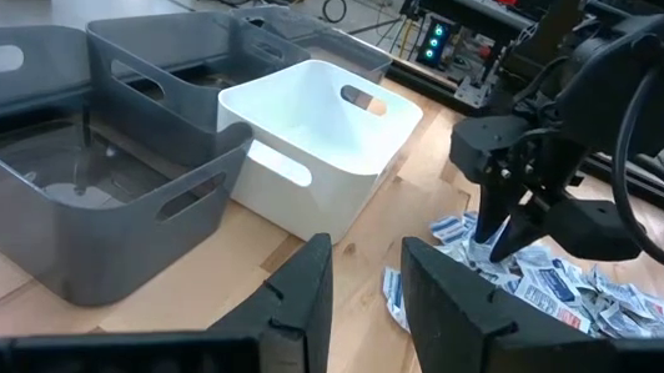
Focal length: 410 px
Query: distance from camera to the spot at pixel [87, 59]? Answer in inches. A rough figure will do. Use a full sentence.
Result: The z-distance from the camera to the spot at pixel [87, 59] is 14 inches.
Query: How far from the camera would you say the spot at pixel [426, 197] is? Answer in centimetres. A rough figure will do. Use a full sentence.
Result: Measured from the camera, the spot at pixel [426, 197] is 46 centimetres away.
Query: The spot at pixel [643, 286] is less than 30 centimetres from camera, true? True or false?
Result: false
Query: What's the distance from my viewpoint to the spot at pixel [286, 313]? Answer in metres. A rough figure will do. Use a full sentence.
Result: The distance from the camera to the spot at pixel [286, 313] is 0.06 metres.
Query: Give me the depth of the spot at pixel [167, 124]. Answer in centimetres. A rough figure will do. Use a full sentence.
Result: Relative to the camera, the spot at pixel [167, 124] sits at a depth of 32 centimetres.
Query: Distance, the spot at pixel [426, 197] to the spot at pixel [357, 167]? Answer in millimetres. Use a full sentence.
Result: A straight line from the spot at pixel [426, 197] to the spot at pixel [357, 167] would be 85 millimetres long.
